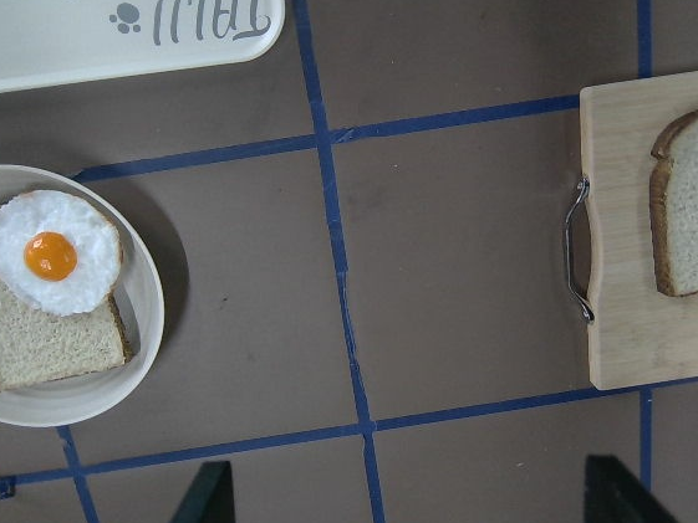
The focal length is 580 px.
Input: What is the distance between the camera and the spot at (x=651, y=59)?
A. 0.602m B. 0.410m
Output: B
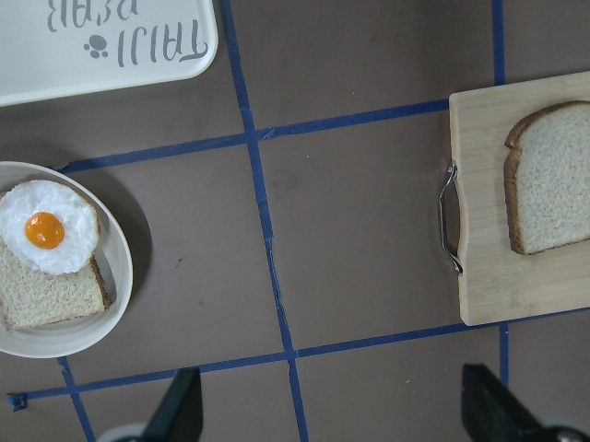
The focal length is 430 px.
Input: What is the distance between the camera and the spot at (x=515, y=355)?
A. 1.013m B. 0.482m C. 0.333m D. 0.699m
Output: B
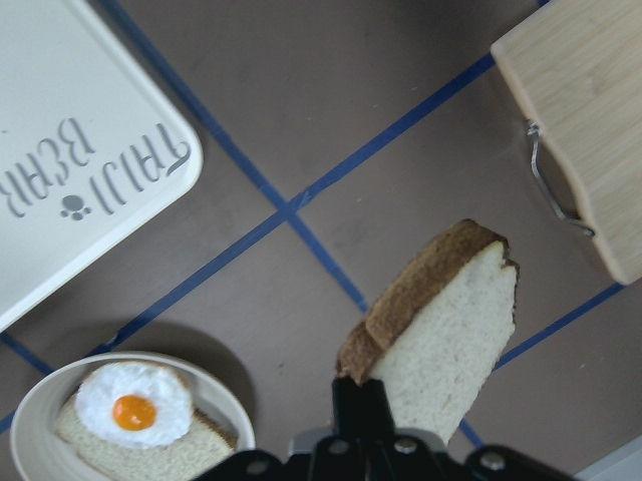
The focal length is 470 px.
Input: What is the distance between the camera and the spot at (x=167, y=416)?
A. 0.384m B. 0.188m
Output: A
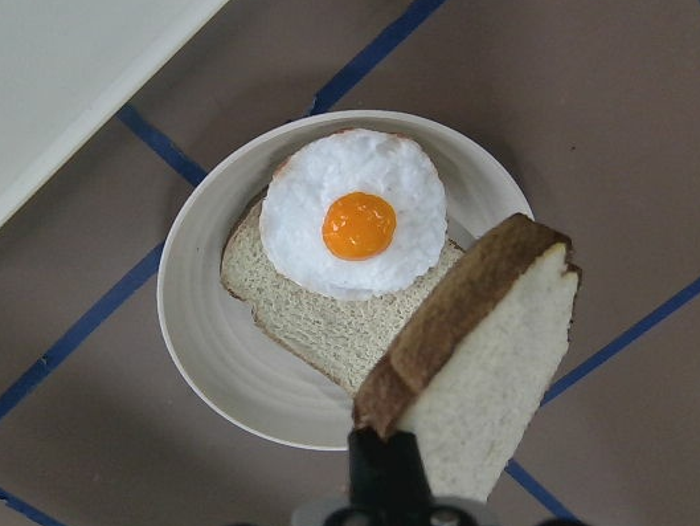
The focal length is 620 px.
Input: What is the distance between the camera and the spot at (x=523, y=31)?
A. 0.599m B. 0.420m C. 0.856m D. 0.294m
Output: D
